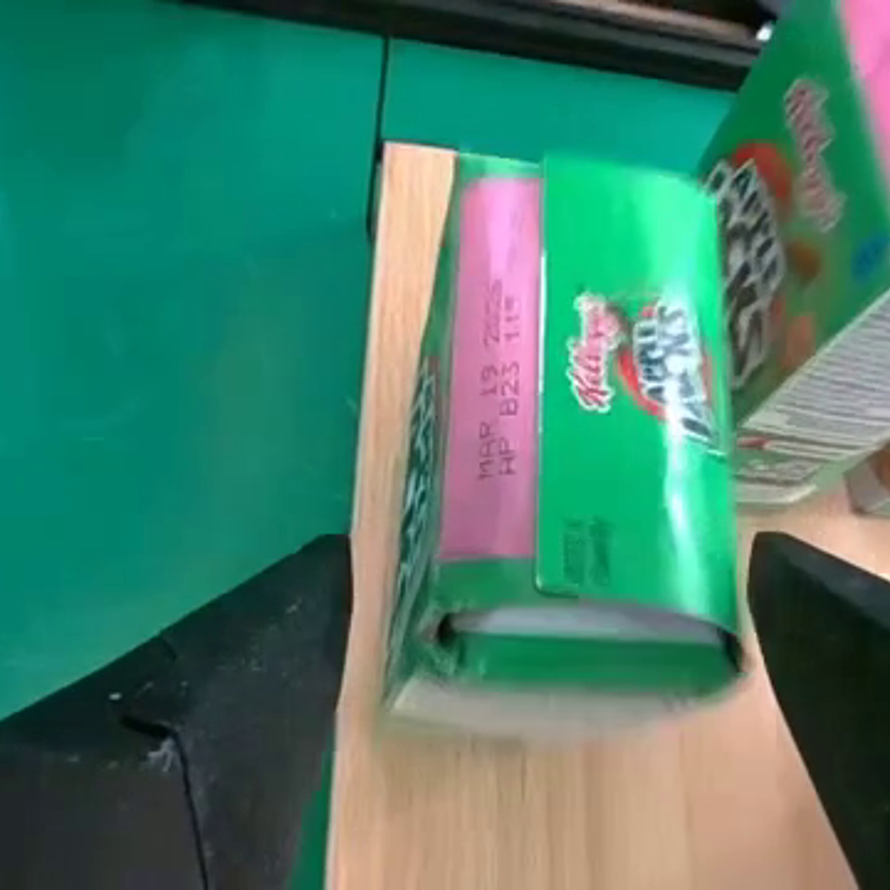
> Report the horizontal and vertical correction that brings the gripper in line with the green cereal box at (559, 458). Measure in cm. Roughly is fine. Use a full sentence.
To face the green cereal box at (559, 458) head-on, the hand should translate 0 centimetres left and 2 centimetres up.
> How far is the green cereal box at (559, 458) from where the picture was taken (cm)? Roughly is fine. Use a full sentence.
Measured from the camera, the green cereal box at (559, 458) is 9 centimetres away.
